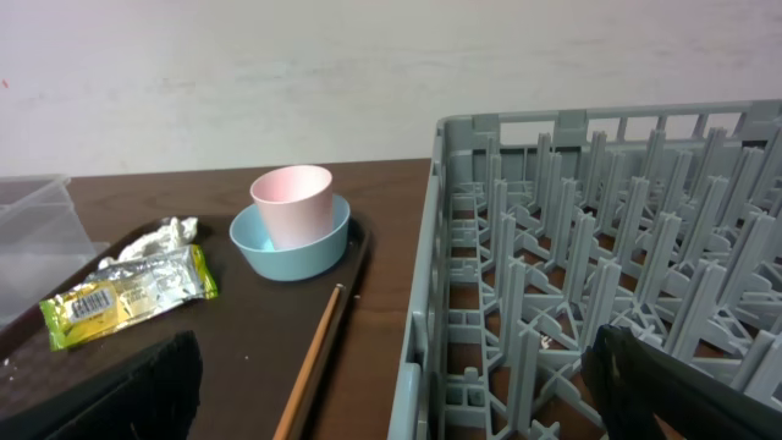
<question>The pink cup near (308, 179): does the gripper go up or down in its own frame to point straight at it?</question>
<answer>down</answer>
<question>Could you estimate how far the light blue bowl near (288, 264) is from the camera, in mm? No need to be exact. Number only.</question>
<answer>360</answer>
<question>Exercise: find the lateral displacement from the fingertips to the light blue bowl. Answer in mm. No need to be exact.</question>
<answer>left by 91</answer>
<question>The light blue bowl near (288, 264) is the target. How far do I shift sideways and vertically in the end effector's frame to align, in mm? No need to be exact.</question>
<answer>left by 91, then down by 116</answer>
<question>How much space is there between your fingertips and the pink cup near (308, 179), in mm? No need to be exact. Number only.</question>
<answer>311</answer>
